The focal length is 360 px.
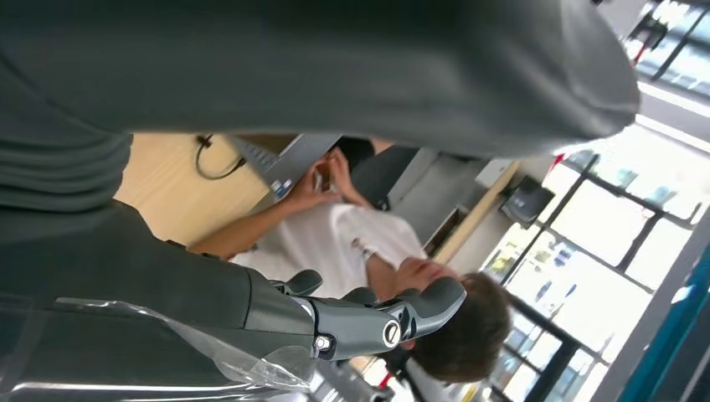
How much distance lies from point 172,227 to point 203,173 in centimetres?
11.5

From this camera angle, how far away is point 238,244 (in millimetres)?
752

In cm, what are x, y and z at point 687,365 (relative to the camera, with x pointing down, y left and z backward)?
(138.8, -288.2, -309.5)

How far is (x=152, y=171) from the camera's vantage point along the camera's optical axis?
56.7cm

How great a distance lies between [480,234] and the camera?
3.32 meters

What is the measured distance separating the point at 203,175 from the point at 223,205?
3.81 inches

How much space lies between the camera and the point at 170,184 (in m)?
0.60

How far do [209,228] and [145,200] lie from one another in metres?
0.16

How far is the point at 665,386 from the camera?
10.057 ft

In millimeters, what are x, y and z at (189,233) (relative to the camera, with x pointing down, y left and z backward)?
(55, 317, -694)

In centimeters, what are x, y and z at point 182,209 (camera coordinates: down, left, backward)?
(0.9, 31.0, -65.2)

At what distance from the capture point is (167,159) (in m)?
0.58

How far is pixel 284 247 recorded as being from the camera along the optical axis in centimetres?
81.2

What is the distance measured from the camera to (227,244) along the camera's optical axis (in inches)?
29.20

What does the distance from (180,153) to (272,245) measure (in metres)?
0.30

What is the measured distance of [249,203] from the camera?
0.78 m

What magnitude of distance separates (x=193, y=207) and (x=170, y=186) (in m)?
0.07
